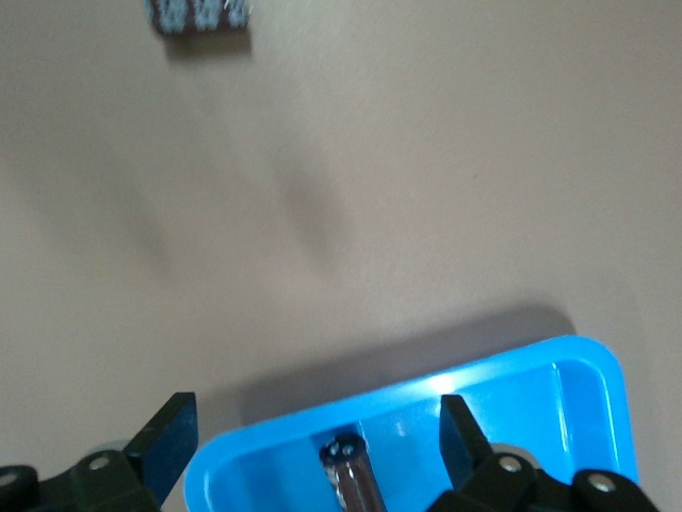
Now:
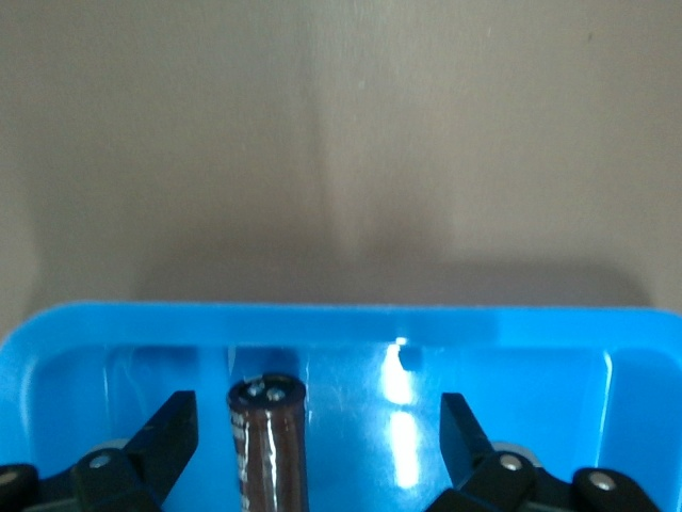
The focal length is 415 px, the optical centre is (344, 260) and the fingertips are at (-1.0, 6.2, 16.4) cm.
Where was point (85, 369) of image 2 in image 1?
[231, 471]
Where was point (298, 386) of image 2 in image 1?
[359, 440]
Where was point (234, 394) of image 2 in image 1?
[323, 456]
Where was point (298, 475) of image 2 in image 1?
[375, 493]
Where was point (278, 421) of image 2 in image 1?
[354, 467]
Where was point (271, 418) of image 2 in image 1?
[350, 466]
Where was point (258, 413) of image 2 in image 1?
[341, 465]
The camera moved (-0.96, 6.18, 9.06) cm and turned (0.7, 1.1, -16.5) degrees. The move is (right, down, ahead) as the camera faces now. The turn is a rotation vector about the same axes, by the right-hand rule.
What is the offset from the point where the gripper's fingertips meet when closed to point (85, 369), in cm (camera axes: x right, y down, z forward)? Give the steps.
In image 1: (231, 471)
Lens distortion: small
Without the rotation = (231, 471) rotated by (-0.7, -1.1, 16.5) degrees = (165, 436)
Shift in x = 165 - 85 = 80 px
Pixels from centre = 165 - 344 = -179 px
Depth = (focal length * move right - pixels from centre * move ahead) / shift = (415 * (-0.96) - (-179) * 9.06) / 80 = (-398.4 - (-1621.74)) / 80 = 1223.34 / 80 = 15.3 cm
Right of the camera = (x - centre x) * depth / focal length = (85 - 344) * 15.3 / 415 = -9.5 cm
Down from the camera = (y - centre y) * depth / focal length = (369 - 260) * 15.3 / 415 = 4.0 cm
From the fingertips = (right, down, depth) - fingertips = (-9.5, 4.0, 15.3) - (-1.0, 6.2, 16.4) = (-8.5, -2.2, -1.1) cm
Is that point where the fingertips would close? no
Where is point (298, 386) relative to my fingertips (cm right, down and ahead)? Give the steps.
In image 1: (359, 440)
Lens distortion: small
Without the rotation = (359, 440) rotated by (-0.7, -1.1, 16.5) degrees = (298, 442)
Shift in y = 442 - 386 = 56 px
Pixels from centre = 442 - 260 = 182 px
Depth = (focal length * move down - pixels from centre * move ahead) / shift = (415 * 6.18 - 182 * 9.06) / 56 = (2564.7 - 1648.92) / 56 = 915.78 / 56 = 16.4 cm
Right of the camera = (x - centre x) * depth / focal length = (298 - 344) * 16.4 / 415 = -1.8 cm
Down from the camera = (y - centre y) * depth / focal length = (386 - 260) * 16.4 / 415 = 5.0 cm
From the fingertips = (right, down, depth) - fingertips = (-1.8, 5.0, 16.4) - (-1.0, 6.2, 16.4) = (-0.8, -1.2, 0.0) cm
Is that point where the fingertips would close? maybe
